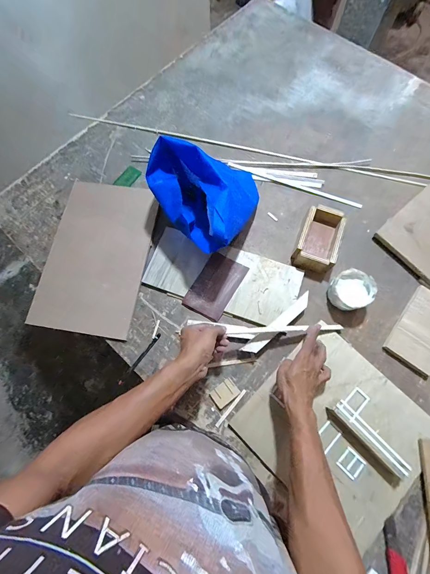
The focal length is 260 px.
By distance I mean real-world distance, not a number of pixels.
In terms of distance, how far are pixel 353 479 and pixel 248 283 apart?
0.449 m

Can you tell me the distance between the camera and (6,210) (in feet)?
2.459

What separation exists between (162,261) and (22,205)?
0.450 m

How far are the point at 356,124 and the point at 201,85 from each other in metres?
0.484

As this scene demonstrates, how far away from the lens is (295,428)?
442 millimetres

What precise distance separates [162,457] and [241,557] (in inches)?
5.03

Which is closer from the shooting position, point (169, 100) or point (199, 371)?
point (199, 371)

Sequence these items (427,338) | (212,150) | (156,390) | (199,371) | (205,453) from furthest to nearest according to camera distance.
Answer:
(212,150) > (427,338) > (199,371) > (156,390) > (205,453)

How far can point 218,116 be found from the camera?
0.795m

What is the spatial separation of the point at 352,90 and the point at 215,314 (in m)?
0.825

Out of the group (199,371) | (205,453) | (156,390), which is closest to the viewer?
(205,453)

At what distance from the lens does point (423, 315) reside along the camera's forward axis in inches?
24.31

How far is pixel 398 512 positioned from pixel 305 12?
1.780m

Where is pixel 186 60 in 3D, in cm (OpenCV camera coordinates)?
(-9.4, -73.1, 85.5)

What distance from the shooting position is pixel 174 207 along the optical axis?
562 mm

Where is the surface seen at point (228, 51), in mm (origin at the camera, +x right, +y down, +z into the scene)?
(44, -786, 884)

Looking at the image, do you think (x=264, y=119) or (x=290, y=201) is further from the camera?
(x=264, y=119)

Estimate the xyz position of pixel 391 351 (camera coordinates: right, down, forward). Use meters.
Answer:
(0.402, 0.145, 0.601)

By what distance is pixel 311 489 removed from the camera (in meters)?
0.366

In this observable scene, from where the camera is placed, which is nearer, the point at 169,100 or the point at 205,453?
the point at 205,453

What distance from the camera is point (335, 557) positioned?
0.988 ft

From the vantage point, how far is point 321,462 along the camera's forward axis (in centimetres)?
39.4

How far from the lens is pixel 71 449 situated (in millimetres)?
339
